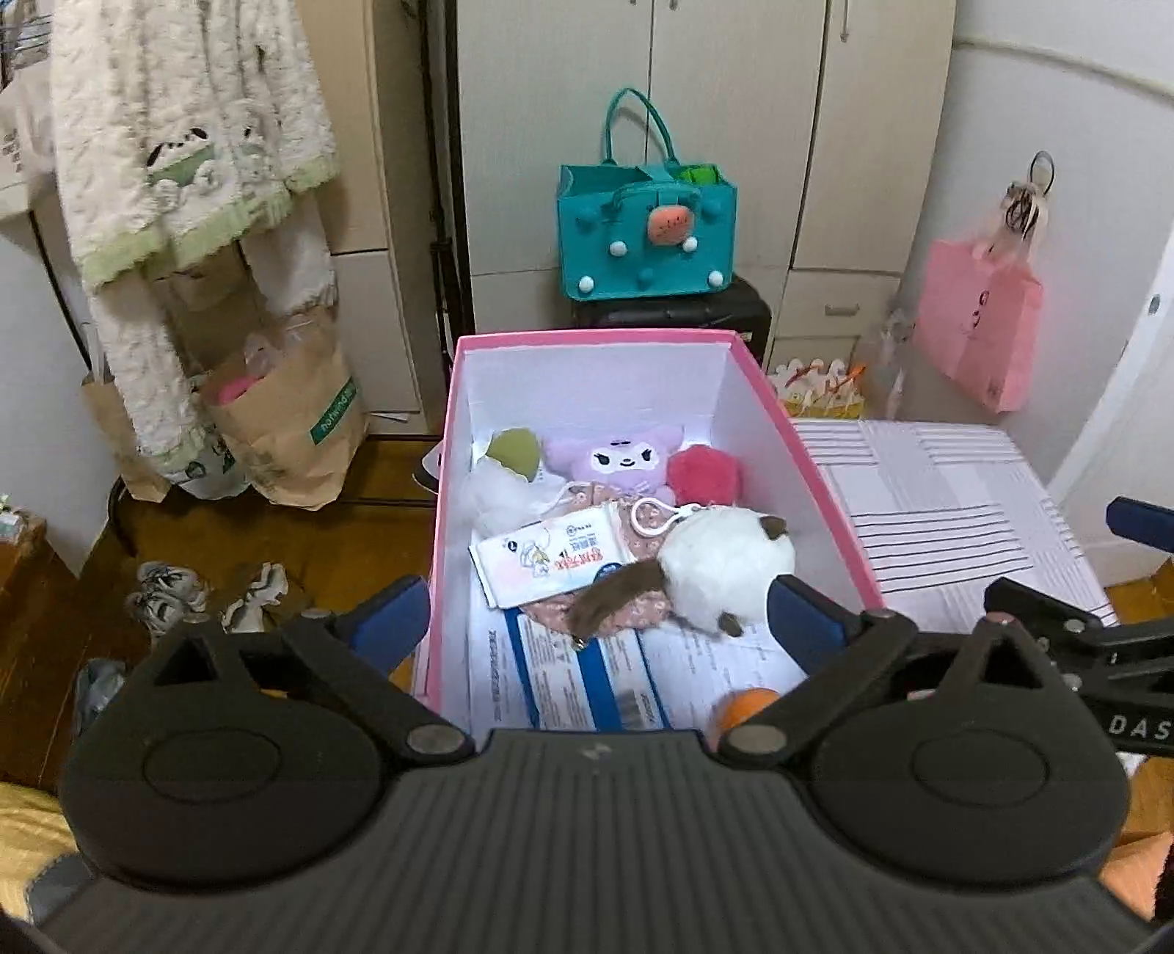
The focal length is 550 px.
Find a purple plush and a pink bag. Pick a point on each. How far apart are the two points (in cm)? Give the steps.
Purple plush: pixel (633, 465), depth: about 38.4 cm
Pink bag: pixel (980, 306), depth: about 84.6 cm
Gap across the image: about 78.5 cm
Depth gap = 84.6 - 38.4 = 46.2 cm
Distance = sqrt(gap across the image^2 + depth gap^2) = sqrt(78.5^2 + 46.2^2) = 91.1 cm
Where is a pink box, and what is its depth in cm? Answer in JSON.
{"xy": [593, 382], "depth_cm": 40.4}
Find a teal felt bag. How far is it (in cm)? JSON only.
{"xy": [650, 230], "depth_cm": 79.7}
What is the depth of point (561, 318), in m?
1.12
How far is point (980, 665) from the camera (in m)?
0.07
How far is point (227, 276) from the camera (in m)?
0.97
